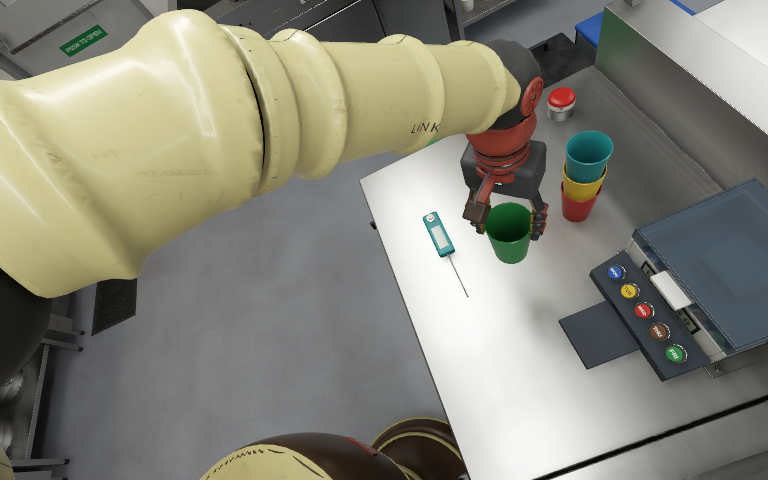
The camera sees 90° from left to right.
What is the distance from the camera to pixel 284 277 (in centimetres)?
215.7

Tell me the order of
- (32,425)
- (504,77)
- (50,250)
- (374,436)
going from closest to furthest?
(50,250), (504,77), (374,436), (32,425)

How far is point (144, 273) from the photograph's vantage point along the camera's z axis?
2.538 meters

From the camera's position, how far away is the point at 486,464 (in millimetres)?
702

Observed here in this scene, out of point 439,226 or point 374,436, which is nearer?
point 439,226

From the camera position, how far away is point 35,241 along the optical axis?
12.4 centimetres

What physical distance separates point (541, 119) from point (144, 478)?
2347mm

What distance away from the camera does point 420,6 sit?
2133 millimetres

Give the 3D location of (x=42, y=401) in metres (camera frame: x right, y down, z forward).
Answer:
(-2.066, 0.977, 2.330)

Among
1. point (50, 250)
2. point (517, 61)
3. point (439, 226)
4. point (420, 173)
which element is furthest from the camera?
point (420, 173)

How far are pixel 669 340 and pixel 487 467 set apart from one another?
1.263 ft

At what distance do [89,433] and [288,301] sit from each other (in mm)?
1323

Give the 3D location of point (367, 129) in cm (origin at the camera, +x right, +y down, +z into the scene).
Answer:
(-0.9, -6.3, 21.9)

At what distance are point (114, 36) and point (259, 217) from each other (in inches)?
57.43

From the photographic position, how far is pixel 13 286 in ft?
0.418

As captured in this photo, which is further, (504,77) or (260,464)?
(260,464)

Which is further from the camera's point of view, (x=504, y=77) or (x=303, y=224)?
(x=303, y=224)

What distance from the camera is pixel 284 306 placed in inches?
81.56

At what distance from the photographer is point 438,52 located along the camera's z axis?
268 mm

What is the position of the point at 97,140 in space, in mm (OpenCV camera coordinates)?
(-97, -34, 131)

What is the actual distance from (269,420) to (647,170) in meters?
1.790

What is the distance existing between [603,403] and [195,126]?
78.5 cm

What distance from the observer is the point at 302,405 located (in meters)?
1.798
